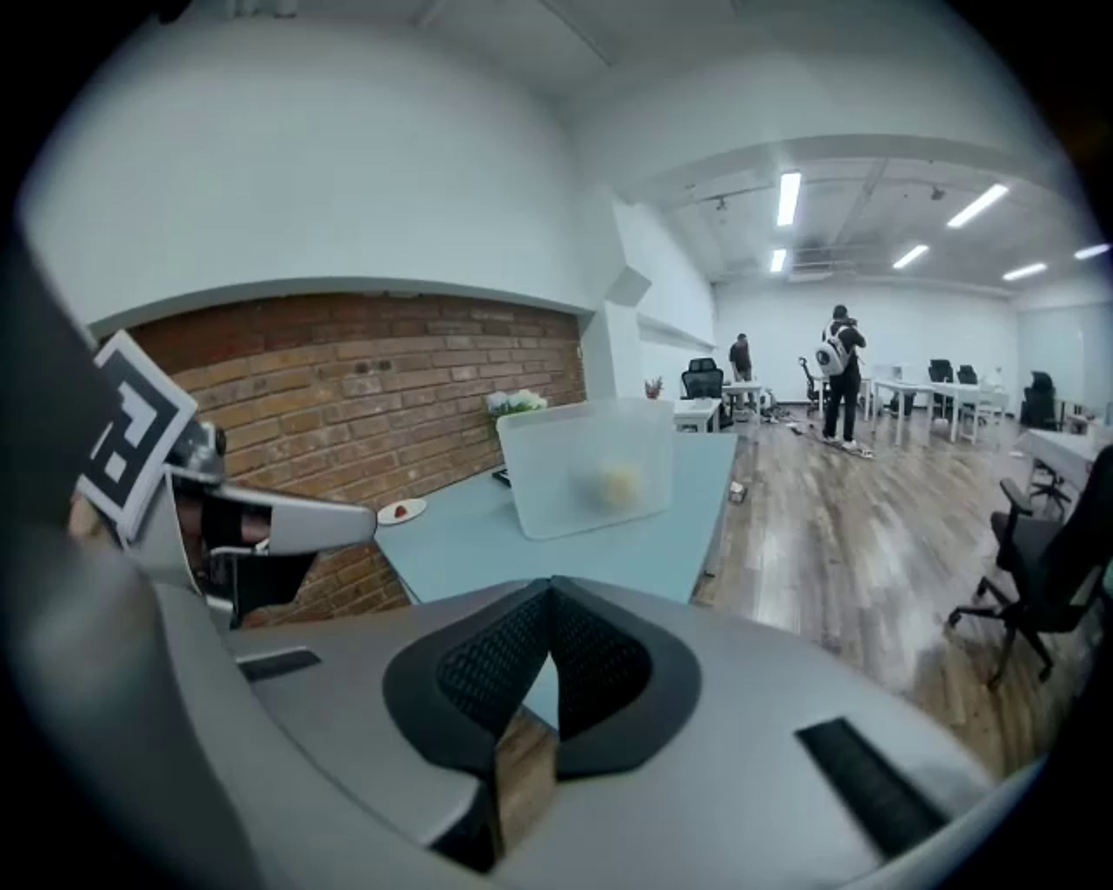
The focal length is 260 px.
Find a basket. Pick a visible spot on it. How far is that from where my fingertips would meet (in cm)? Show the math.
Where the fingertips would meet: at (540, 563), depth ≈ 10.7 cm
Basket: at (588, 464), depth ≈ 47.2 cm
Ahead = object depth − fingertip depth = 47.2 − 10.7 = 36.5 cm
Right of the fingertips ≈ 6.5 cm
Down from the fingertips ≈ -0.8 cm
Total distance = √(ahead² + right² + down²) = √(36.5² + 6.5² + (-0.8)²) = 37.1 cm
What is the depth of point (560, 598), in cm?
9.6
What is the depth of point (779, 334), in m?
3.737
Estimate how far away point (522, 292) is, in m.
0.933
